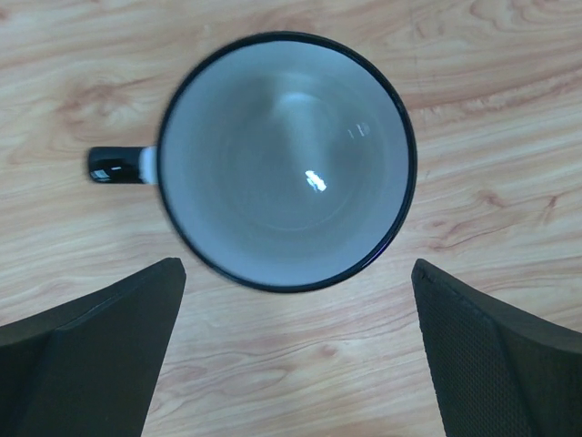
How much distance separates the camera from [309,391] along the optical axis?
25.6 centimetres

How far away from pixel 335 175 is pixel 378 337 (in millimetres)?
111

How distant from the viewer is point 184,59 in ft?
0.747

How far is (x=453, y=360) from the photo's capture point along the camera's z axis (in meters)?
0.103

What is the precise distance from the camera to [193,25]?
8.86 inches

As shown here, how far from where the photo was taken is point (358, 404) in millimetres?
257

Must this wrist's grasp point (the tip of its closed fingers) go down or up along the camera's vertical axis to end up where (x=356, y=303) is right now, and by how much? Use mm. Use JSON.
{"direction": "down", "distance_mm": 35}

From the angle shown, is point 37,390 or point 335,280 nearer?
point 37,390

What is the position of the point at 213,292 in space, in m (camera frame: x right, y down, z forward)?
(-0.048, 0.046, 0.247)

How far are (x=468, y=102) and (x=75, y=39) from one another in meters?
0.232

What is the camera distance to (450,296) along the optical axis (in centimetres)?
10.6

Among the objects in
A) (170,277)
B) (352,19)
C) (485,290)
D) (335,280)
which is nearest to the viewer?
(170,277)

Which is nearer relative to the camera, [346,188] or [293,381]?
[346,188]

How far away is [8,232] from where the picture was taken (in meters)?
0.243

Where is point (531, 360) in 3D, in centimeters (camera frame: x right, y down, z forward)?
(4.2, 2.5, 6.7)

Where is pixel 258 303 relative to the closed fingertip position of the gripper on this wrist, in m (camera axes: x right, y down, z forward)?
(-0.021, 0.035, 0.099)

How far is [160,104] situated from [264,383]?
18.5cm

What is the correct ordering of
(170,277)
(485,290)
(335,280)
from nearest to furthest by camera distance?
(170,277), (335,280), (485,290)

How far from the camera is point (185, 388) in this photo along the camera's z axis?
0.257 meters

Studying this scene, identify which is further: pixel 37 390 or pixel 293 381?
pixel 293 381

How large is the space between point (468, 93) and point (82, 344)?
23.1cm

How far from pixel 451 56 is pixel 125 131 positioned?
7.78 inches

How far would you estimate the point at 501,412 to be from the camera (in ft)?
0.254

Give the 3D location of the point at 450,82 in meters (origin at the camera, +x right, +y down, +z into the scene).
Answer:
(0.095, -0.081, 0.228)

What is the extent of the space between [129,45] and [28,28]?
0.186 ft

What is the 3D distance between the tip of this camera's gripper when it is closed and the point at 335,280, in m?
0.058

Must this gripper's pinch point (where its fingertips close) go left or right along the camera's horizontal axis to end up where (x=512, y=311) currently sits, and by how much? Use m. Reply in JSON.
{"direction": "right", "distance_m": 0.051}
